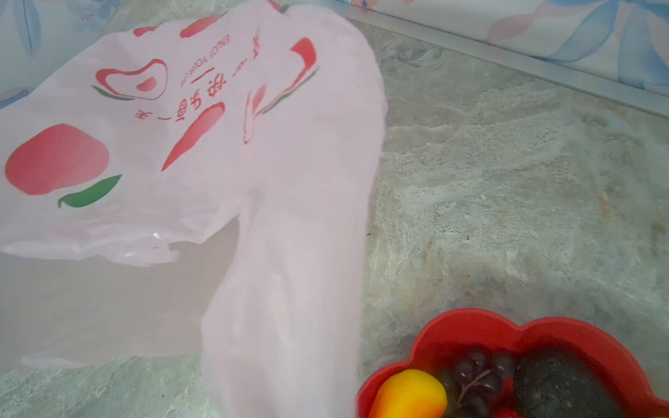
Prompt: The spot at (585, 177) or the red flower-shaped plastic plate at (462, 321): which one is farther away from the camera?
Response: spot at (585, 177)

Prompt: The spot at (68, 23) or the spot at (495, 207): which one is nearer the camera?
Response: spot at (495, 207)

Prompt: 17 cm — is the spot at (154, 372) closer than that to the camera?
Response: no

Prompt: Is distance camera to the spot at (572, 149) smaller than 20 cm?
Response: no

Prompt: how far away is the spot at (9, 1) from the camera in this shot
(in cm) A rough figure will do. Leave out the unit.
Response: 43

